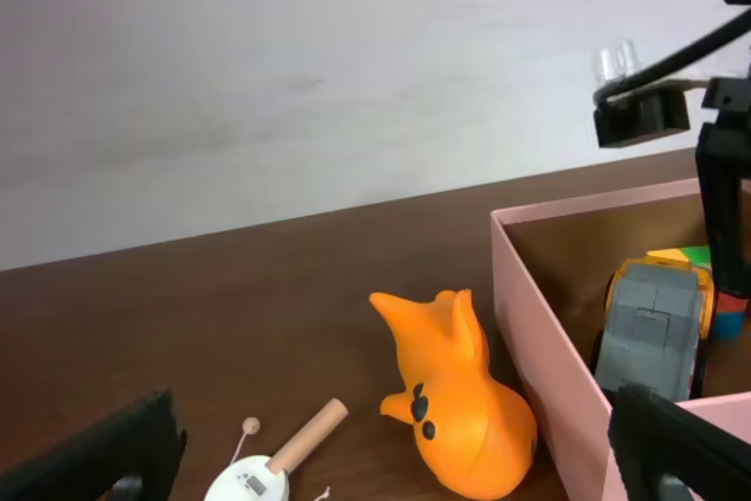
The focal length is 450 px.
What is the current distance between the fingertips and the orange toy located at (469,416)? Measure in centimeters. 14.2
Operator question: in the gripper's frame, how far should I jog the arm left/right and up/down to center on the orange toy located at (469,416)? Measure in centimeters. right: 3.5, then down: 10.0
